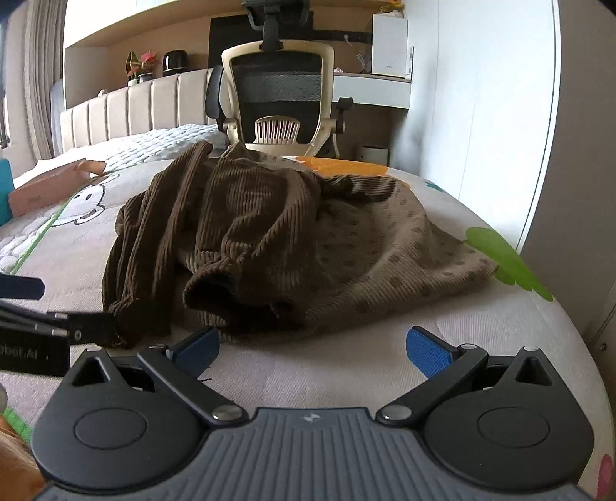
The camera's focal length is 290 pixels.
Operator: Judge whether the office chair at (281,100) lies more than 200 centimetres away from the camera.
Robot: no
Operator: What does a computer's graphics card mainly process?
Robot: Images and video
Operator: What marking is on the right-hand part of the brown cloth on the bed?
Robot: It has a pattern of small darker spots.
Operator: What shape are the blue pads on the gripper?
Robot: Roughly rectangular
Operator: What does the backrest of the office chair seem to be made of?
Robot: Dark mesh in a light frame
